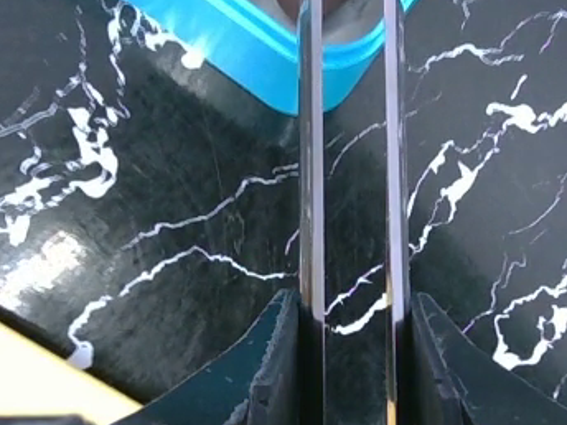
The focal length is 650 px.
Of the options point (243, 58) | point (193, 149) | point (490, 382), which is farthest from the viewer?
point (193, 149)

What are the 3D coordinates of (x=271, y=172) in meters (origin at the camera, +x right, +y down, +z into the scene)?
(-0.004, -0.015, 0.236)

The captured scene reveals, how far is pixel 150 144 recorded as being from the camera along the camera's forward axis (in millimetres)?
233

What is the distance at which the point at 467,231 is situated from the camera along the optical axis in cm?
24.0

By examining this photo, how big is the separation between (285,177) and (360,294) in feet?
0.17

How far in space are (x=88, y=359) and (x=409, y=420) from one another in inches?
5.45

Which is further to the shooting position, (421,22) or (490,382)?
(421,22)

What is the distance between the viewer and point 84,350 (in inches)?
8.75

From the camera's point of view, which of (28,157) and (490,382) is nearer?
(490,382)

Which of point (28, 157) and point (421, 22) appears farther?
point (421, 22)

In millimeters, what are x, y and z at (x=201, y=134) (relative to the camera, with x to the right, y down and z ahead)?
(-28, -28, 235)

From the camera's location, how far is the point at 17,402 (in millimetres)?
215

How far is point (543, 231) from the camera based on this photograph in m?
0.24

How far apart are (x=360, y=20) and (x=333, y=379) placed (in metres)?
0.12

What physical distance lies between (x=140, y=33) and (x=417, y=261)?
12.9 cm

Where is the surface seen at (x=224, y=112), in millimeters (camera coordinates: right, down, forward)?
(-20, -36, 237)

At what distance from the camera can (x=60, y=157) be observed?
229 millimetres

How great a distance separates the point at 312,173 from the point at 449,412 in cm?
6.8

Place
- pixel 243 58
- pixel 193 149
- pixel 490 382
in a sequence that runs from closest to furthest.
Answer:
pixel 490 382 → pixel 243 58 → pixel 193 149

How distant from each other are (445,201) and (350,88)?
5.9 centimetres

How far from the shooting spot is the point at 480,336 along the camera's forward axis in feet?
0.77

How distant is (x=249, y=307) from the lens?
229 millimetres

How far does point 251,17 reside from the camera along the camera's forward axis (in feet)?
0.60
